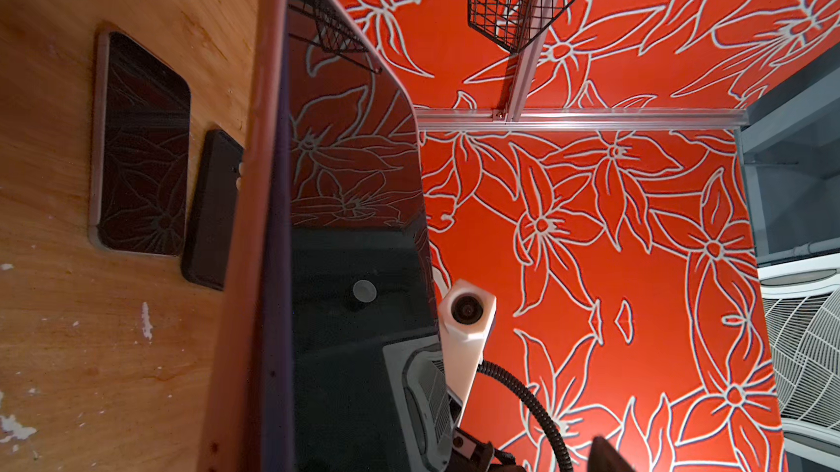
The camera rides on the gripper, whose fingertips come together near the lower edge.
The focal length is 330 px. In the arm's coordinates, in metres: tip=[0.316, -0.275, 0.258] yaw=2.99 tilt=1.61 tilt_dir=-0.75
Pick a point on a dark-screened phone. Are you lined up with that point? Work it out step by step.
Dark-screened phone: at (141, 152)
Where the gripper would land if lowered vertically: (454, 458)
Gap right in the image ~ -0.206 m
Gap up in the image ~ 0.074 m
Image right, in the arm's axes = (cos(yaw), sin(yaw)) = (cos(2.99), sin(2.99)) = (-0.989, 0.151)
Image up, in the arm's axes = (-sin(yaw), cos(yaw)) = (-0.151, -0.989)
Move = gap right * image right + gap up * image up = -0.206 * (-0.989, 0.151) + 0.074 * (-0.151, -0.989) = (0.193, -0.104) m
Goal = tip + move = (0.316, -0.275) + (0.193, -0.104) = (0.509, -0.379) m
Length of the move = sqrt(0.193**2 + (-0.104)**2) = 0.219 m
Lined up (within 0.02 m)? 0.219 >= 0.02, so no
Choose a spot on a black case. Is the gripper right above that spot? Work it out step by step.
Black case: at (212, 214)
Where the gripper would land if lowered vertically: (454, 458)
Gap right in the image ~ -0.217 m
Gap up in the image ~ 0.157 m
Image right, in the arm's axes = (cos(yaw), sin(yaw)) = (cos(2.99), sin(2.99)) = (-0.989, 0.151)
Image up, in the arm's axes = (-sin(yaw), cos(yaw)) = (-0.151, -0.989)
Move = gap right * image right + gap up * image up = -0.217 * (-0.989, 0.151) + 0.157 * (-0.151, -0.989) = (0.191, -0.188) m
Goal = tip + move = (0.316, -0.275) + (0.191, -0.188) = (0.507, -0.463) m
Length of the move = sqrt(0.191**2 + (-0.188)**2) = 0.268 m
Lined up (within 0.02 m)? 0.268 >= 0.02, so no
